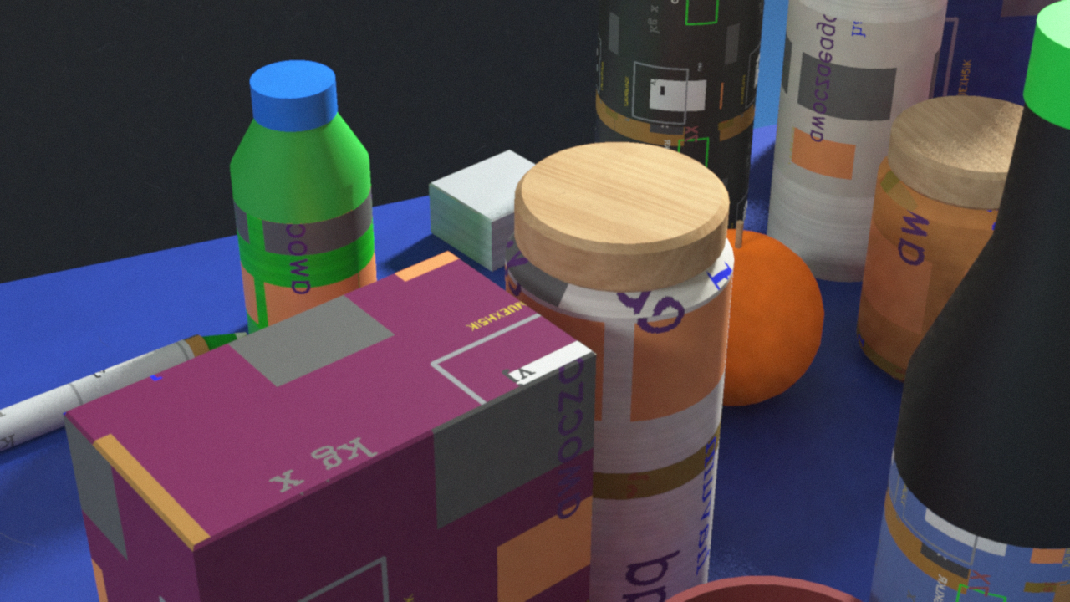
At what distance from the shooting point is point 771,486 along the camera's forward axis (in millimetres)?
576

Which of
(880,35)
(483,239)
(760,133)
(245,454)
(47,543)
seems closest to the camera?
(245,454)

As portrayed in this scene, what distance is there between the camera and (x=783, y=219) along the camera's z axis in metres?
0.685

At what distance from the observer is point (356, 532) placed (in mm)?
365

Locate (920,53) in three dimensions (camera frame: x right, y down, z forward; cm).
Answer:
(14.6, -9.4, 63.1)

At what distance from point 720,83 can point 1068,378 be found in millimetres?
313

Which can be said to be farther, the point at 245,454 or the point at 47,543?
the point at 47,543

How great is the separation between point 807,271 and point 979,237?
6.1 centimetres

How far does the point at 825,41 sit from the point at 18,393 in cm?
33.0

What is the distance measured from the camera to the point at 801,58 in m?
0.643

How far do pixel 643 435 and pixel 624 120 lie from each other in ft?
0.800

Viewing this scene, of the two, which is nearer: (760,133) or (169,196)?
(760,133)

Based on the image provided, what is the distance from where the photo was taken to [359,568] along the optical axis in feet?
1.216

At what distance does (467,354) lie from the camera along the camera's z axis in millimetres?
390

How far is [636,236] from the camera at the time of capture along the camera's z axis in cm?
42.7

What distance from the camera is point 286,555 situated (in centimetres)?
35.4

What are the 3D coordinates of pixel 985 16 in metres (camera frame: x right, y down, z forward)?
(0.188, -0.119, 0.695)
